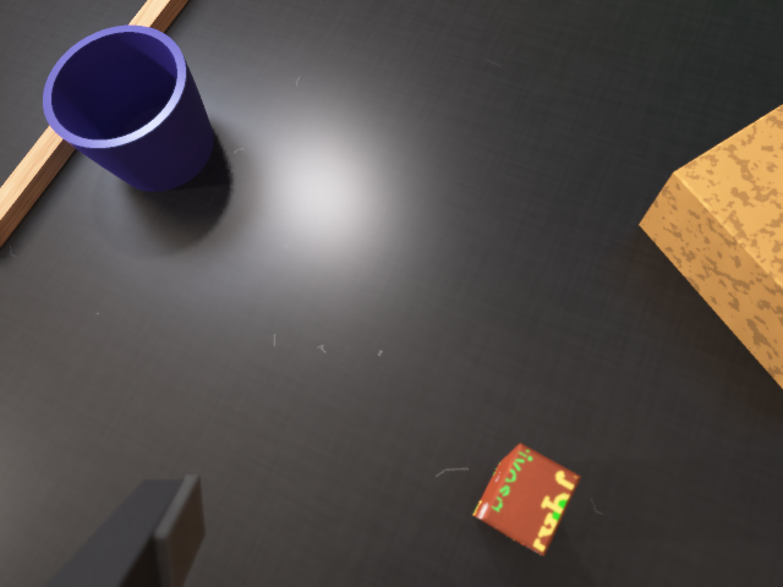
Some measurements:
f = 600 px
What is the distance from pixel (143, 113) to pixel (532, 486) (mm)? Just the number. 258
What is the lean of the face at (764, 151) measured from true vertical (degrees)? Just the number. 90
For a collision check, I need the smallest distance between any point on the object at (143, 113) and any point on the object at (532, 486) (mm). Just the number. 185
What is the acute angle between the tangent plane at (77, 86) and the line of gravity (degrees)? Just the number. 6
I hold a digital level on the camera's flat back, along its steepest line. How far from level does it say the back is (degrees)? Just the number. 20
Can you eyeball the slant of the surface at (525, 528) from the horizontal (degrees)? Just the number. 0
